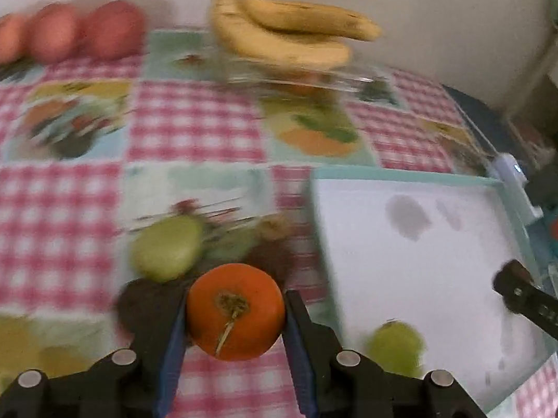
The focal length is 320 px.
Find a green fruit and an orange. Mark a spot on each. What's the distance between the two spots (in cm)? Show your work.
Green fruit: at (167, 250), depth: about 19.1 cm
Orange: at (236, 303), depth: about 9.4 cm
Gap in the image plane: about 4.1 cm
Depth gap = 19.1 - 9.4 = 9.7 cm
Distance = sqrt(gap in the image plane^2 + depth gap^2) = sqrt(4.1^2 + 9.7^2) = 10.5 cm
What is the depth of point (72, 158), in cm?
24.7
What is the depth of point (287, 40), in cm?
28.9
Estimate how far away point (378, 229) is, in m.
0.26
